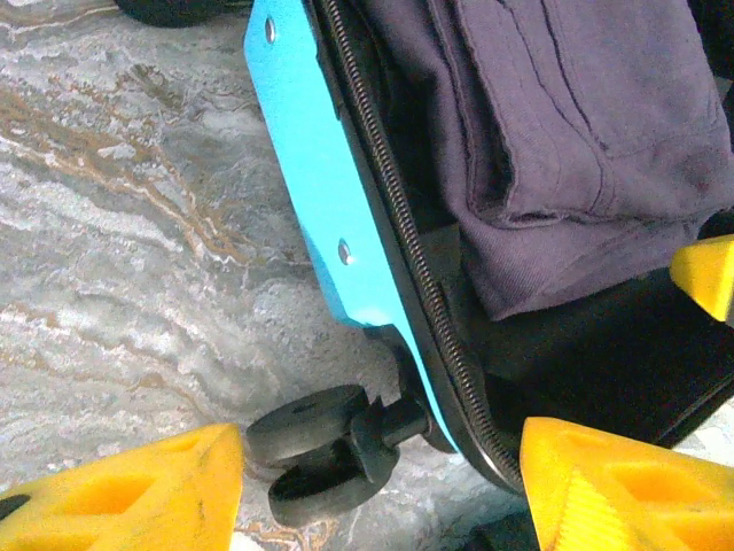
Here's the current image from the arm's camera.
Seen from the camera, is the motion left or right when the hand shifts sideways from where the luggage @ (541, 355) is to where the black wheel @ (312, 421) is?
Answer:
Left.
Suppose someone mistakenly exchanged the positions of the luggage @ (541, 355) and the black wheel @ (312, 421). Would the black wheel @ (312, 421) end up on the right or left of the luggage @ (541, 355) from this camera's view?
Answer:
Right.
